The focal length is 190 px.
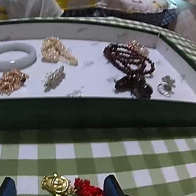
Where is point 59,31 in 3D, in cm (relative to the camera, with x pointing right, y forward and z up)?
(-6.0, 30.7, 11.4)

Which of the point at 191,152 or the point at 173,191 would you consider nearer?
the point at 173,191

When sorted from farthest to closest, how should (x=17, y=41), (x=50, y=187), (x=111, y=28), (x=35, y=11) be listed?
(x=35, y=11)
(x=111, y=28)
(x=17, y=41)
(x=50, y=187)

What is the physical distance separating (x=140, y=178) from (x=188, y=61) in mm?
218

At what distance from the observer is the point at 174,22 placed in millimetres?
1619

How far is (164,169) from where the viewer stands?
14.9 centimetres

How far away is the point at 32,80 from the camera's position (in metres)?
0.206

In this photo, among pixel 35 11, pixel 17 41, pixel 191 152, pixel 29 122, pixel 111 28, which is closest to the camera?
pixel 29 122

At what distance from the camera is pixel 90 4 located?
64.5 centimetres

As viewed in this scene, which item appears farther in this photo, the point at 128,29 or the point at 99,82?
the point at 128,29

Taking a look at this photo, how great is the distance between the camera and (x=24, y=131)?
149 mm

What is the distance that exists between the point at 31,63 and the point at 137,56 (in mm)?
150

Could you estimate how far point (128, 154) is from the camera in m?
0.154

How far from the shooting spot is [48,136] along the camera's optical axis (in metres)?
0.151

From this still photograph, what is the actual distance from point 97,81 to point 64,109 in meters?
0.092

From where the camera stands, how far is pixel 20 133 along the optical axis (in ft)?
0.482

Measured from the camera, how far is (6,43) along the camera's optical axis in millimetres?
279

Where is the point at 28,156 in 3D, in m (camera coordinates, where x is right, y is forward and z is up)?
(-0.051, 0.132, -0.044)

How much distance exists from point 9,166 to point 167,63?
0.299 m

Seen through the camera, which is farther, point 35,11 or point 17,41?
point 35,11

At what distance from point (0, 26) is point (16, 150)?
0.770 ft

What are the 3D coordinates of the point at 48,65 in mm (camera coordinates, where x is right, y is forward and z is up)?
(-61, 238, 43)

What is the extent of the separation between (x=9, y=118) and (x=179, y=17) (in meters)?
1.844
